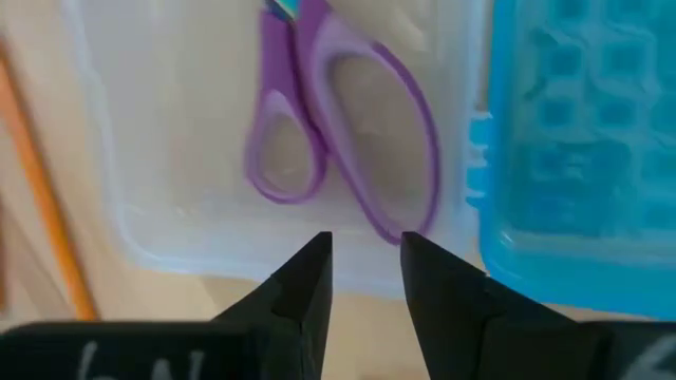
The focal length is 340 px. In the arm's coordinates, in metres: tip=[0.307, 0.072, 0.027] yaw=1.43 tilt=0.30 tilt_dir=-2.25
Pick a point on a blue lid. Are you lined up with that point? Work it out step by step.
Blue lid: at (576, 158)
Going straight down, the gripper lands at: (383, 217)
Gap right in the picture ≈ 0.068 m
Gap up in the picture ≈ 0.027 m
Picture right, in the arm's axes = (cos(yaw), sin(yaw)) = (cos(1.43), sin(1.43)) = (0.140, 0.990)
Picture up, in the arm's axes = (-sin(yaw), cos(yaw)) = (-0.990, 0.140)
Move = gap right × picture right + gap up × picture up = 0.068 × (0.140, 0.990) + 0.027 × (-0.990, 0.140) = (-0.017, 0.071) m
Goal = tip + move = (0.307, 0.072) + (-0.017, 0.071) = (0.290, 0.143) m
Length of the move = √((-0.017)² + 0.071²) = 0.073 m
Lined up (within 0.02 m)? 0.073 ≥ 0.02, so no
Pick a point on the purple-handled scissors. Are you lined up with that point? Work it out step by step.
Purple-handled scissors: at (336, 127)
Going straight down, the gripper lands at: (383, 217)
Gap right in the picture ≈ -0.019 m
Gap up in the picture ≈ 0.037 m
Picture right, in the arm's axes = (cos(yaw), sin(yaw)) = (cos(1.43), sin(1.43)) = (0.140, 0.990)
Picture up, in the arm's axes = (-sin(yaw), cos(yaw)) = (-0.990, 0.140)
Move = gap right × picture right + gap up × picture up = -0.019 × (0.140, 0.990) + 0.037 × (-0.990, 0.140) = (-0.039, -0.014) m
Goal = tip + move = (0.307, 0.072) + (-0.039, -0.014) = (0.268, 0.058) m
Length of the move = √((-0.039)² + (-0.014)²) = 0.041 m
Lined up (within 0.02 m)? 0.041 ≥ 0.02, so no
